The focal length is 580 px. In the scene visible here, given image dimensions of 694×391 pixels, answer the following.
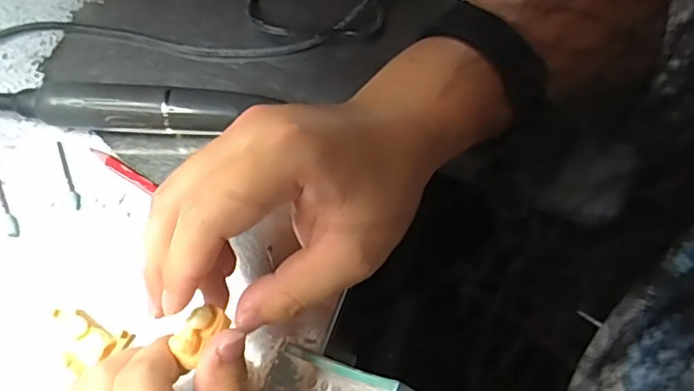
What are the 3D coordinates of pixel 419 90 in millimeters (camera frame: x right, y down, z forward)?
(34, -49, 273)

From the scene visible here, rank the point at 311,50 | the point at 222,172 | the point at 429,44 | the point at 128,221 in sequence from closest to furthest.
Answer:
the point at 222,172 < the point at 429,44 < the point at 128,221 < the point at 311,50

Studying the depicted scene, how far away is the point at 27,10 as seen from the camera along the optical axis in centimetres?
39.1

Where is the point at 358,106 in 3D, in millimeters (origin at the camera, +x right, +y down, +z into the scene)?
(5, -41, 266)

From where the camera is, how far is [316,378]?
0.931ft

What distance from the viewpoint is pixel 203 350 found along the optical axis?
0.752 ft

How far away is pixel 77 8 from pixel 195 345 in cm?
27.1

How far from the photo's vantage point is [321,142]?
0.227 metres

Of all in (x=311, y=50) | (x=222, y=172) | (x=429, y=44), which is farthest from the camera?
(x=311, y=50)

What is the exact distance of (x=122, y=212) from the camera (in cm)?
33.2

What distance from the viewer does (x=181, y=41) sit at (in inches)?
14.79

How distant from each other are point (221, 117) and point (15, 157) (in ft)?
0.427

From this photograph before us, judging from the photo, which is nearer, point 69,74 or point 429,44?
point 429,44

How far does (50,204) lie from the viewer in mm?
337

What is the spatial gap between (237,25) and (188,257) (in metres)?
0.204

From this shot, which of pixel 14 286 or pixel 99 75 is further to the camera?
pixel 99 75

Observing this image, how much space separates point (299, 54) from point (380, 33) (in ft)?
0.177

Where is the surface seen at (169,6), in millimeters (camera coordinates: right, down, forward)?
(-118, -126, 387)

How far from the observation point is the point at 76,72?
369mm

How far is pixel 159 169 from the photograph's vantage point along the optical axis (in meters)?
0.346

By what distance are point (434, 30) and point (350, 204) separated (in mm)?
126

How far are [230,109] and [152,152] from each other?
0.056 meters

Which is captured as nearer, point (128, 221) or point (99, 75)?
point (128, 221)
